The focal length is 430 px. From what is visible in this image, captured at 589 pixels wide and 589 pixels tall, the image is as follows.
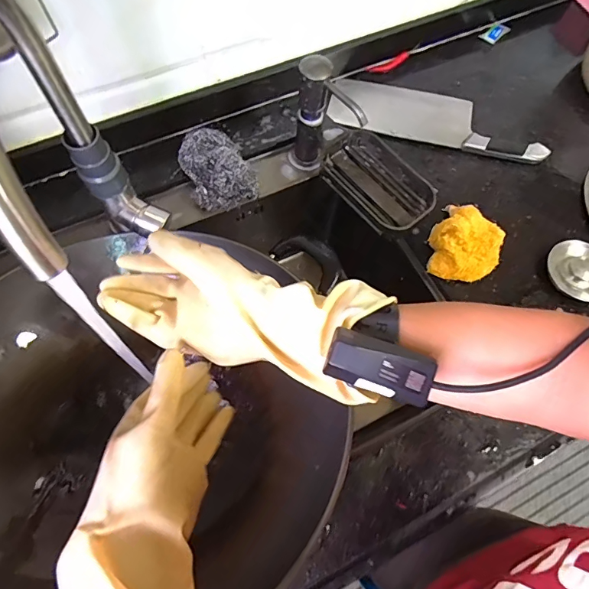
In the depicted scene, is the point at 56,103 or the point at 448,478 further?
the point at 448,478

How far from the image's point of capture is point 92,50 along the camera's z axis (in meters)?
0.469

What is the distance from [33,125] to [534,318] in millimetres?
586

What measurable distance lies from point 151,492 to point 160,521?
1.8 centimetres

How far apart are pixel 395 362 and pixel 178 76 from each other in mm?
498

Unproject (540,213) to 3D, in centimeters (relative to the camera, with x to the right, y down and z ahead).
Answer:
(34.4, -11.3, 59.6)

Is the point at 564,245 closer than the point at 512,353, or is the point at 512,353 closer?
the point at 512,353

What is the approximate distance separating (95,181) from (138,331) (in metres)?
0.197

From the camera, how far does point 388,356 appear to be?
26.6 cm

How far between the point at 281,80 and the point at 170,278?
435mm

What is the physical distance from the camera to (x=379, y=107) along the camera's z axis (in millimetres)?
640

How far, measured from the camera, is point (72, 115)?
399 millimetres

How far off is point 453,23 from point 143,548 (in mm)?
834

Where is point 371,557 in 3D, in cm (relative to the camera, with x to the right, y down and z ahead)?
(7.7, 26.2, 42.5)

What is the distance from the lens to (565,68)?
796 millimetres

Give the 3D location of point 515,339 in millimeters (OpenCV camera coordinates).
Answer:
(148, 30, 286)

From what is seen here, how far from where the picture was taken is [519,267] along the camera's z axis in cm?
55.9

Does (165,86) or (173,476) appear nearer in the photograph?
(173,476)

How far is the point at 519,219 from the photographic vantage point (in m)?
0.589

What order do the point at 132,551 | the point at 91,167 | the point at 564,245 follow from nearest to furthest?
the point at 132,551 < the point at 91,167 < the point at 564,245

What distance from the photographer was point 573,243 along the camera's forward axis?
56.0 cm

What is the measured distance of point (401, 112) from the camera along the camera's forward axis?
644 millimetres

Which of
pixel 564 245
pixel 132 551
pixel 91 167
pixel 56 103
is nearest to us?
pixel 132 551
